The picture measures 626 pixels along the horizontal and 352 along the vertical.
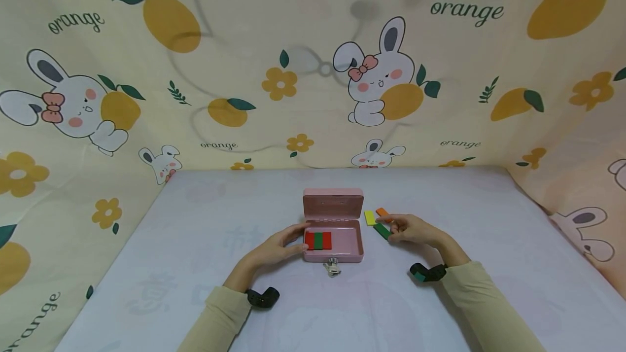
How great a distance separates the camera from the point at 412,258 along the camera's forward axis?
495 millimetres

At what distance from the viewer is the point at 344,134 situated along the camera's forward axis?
0.58m

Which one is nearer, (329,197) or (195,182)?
(329,197)

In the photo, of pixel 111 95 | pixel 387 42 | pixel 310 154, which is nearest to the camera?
pixel 387 42

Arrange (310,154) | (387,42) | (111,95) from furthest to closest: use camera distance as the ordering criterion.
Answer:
(310,154), (111,95), (387,42)

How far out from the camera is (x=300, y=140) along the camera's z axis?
608mm

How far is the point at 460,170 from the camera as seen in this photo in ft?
2.31

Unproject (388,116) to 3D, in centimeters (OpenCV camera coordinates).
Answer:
(16.7, -14.6, 53.0)

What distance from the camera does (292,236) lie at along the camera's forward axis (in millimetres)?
518

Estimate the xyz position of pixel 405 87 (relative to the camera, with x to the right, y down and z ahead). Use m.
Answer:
(0.182, -0.193, 0.469)

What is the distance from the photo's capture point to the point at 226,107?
510 mm

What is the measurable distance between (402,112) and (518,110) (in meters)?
0.25

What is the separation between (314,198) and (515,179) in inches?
22.26

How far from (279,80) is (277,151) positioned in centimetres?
23.6

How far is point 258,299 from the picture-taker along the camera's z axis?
413 millimetres

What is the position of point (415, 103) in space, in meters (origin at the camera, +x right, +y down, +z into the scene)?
(0.214, -0.168, 0.501)

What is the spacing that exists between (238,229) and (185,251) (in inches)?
4.82

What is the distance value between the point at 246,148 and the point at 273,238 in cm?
29.2

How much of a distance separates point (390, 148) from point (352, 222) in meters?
0.25

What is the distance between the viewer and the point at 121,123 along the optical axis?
508mm

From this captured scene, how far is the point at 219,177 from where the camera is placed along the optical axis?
70.1 centimetres

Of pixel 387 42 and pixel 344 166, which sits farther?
pixel 344 166

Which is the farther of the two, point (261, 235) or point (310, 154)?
point (310, 154)
